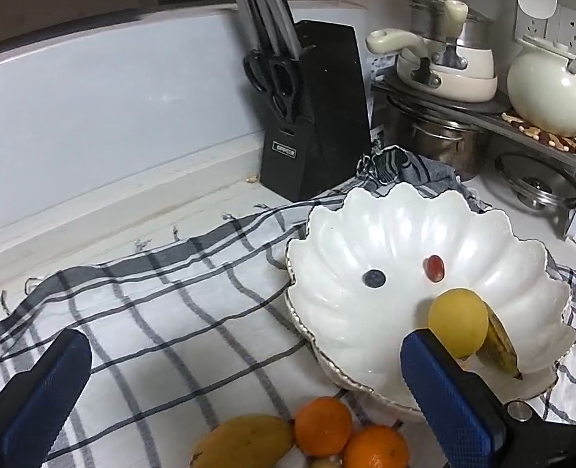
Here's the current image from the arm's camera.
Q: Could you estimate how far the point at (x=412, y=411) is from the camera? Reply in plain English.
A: The point at (x=412, y=411) lies at roughly 21.1 centimetres from the camera.
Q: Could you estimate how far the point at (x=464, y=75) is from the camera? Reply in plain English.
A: The point at (x=464, y=75) lies at roughly 48.9 centimetres from the camera.
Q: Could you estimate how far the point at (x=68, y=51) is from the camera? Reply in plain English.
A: The point at (x=68, y=51) lies at roughly 31.4 centimetres from the camera.
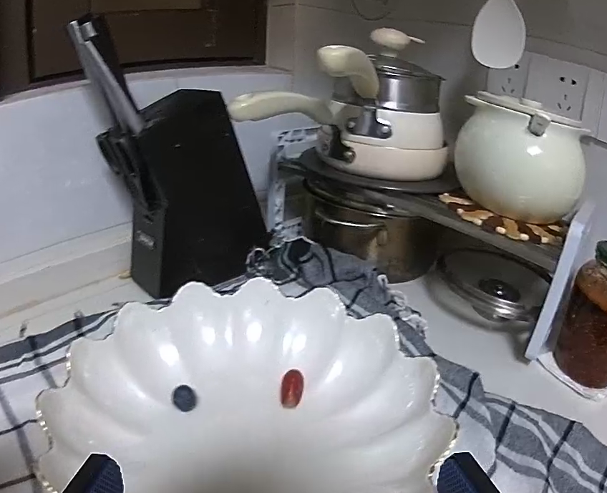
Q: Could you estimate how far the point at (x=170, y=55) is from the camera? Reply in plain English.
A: The point at (x=170, y=55) lies at roughly 57.1 centimetres from the camera.
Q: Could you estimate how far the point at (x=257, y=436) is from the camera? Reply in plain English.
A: The point at (x=257, y=436) lies at roughly 32.1 centimetres from the camera.
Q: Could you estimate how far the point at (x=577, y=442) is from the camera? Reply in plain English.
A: The point at (x=577, y=442) lies at roughly 30.6 centimetres from the camera.
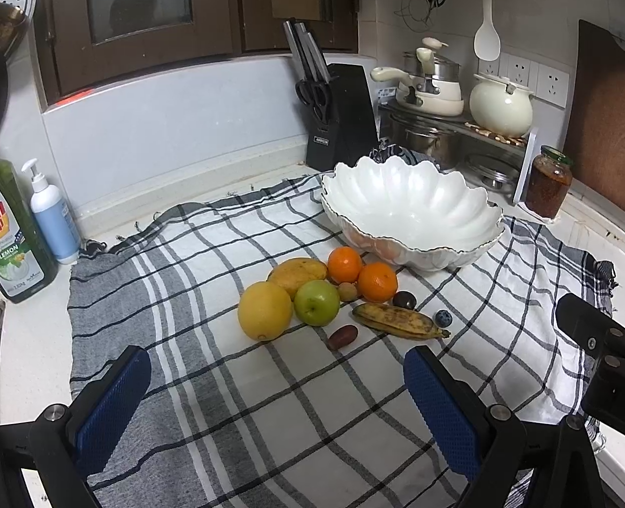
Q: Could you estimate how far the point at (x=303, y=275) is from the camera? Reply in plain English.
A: The point at (x=303, y=275) lies at roughly 34.6 centimetres from the camera.
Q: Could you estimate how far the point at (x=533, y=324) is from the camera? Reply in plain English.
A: The point at (x=533, y=324) lies at roughly 32.1 centimetres from the camera.
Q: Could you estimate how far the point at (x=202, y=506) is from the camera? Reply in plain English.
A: The point at (x=202, y=506) lies at roughly 17.0 centimetres from the camera.
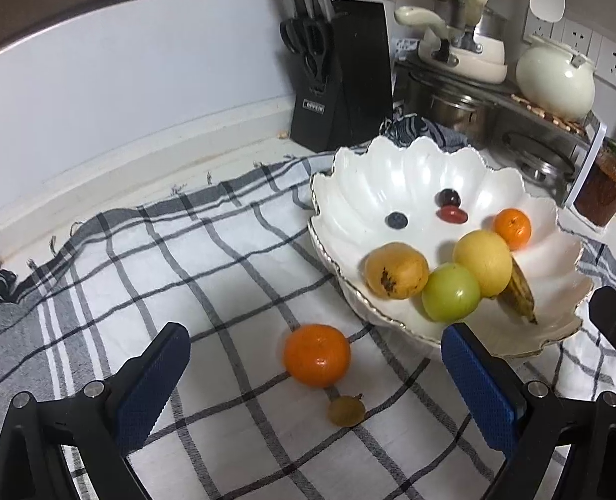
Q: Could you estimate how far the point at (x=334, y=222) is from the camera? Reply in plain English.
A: The point at (x=334, y=222) lies at roughly 27.2 centimetres from the camera.
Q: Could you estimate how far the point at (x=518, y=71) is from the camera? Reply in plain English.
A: The point at (x=518, y=71) lies at roughly 37.2 centimetres from the camera.
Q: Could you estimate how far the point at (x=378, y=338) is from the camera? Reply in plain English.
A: The point at (x=378, y=338) lies at roughly 23.6 centimetres from the camera.
